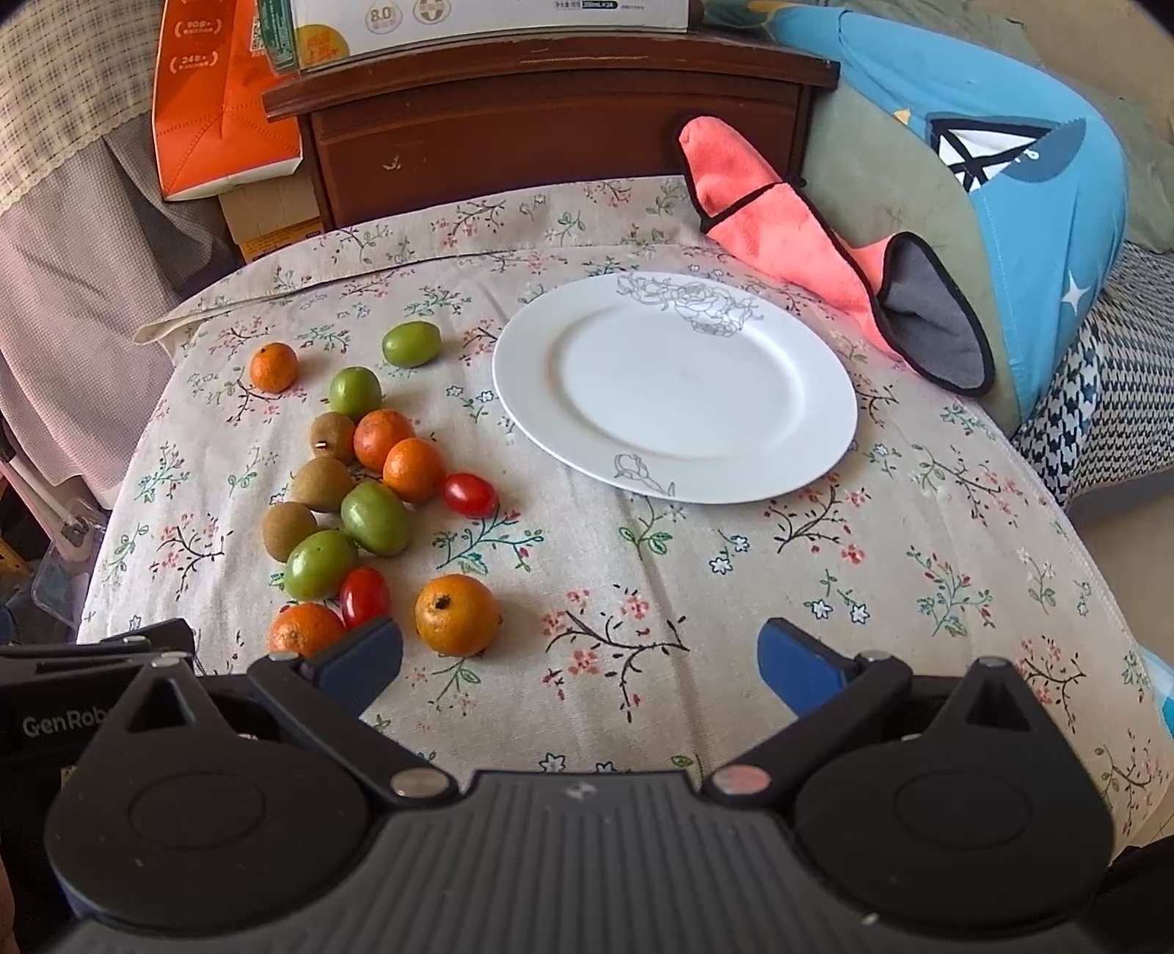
Q: The orange at (456, 614): how wide? I need it in inches. Just the number.
A: 1.3
Q: which one closer to camera, the orange at (456, 614) or the dark wooden cabinet at (550, 124)?
A: orange
Q: How far off is the dark wooden cabinet at (550, 124) from the orange at (456, 614)? I need it in inches. Just the number.
A: 16.2
Q: Depth estimate for the empty white plate at (675, 385), please. I need it in inches. Just the number.
A: 12.0
